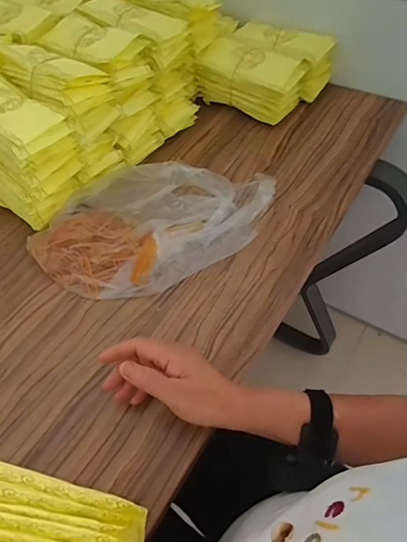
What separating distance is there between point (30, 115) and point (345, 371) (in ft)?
3.804

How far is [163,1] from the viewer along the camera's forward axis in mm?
682

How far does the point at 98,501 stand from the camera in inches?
12.11

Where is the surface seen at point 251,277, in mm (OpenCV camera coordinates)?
(63, 8, 534)

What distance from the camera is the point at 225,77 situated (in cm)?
69.8

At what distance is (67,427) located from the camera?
0.442 meters

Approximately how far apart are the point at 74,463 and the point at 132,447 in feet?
0.200

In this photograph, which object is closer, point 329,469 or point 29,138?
point 329,469

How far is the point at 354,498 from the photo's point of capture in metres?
0.278

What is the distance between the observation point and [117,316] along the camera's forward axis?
519 millimetres

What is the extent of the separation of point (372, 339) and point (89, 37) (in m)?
1.144

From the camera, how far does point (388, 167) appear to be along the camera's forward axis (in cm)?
67.2

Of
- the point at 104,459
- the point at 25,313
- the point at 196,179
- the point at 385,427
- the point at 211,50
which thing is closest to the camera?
the point at 385,427

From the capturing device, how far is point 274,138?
69.4 cm

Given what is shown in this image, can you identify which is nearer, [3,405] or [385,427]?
[385,427]

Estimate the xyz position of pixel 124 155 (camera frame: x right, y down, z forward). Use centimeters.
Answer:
(-12.7, -18.5, 64.8)

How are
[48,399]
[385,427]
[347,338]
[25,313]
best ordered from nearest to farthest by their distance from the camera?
[385,427] < [48,399] < [25,313] < [347,338]

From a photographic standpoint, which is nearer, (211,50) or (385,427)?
(385,427)

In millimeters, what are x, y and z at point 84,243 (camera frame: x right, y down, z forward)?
(-166, -38, 564)

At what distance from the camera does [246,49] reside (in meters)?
0.686

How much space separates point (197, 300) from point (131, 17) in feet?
1.538

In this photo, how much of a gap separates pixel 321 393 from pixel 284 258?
7.83 inches

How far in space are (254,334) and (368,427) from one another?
0.158m
